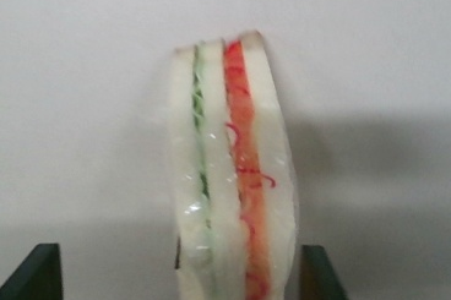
Operator: how far ahead of the gripper tips is the sandwich at (234, 186) along its axis
Give it in cm. Leave out the unit.
Robot: 3.2
Operator: In the wrist view, how should the gripper be shifted to sit in line with the sandwich at (234, 186)? Give it in cm.
Robot: right by 1.9, up by 1.5
Operator: You're looking through the wrist camera. How would you move to aim straight at the cream tray at (9, 113)? Give it in cm.
Robot: left by 10.3, up by 3.1
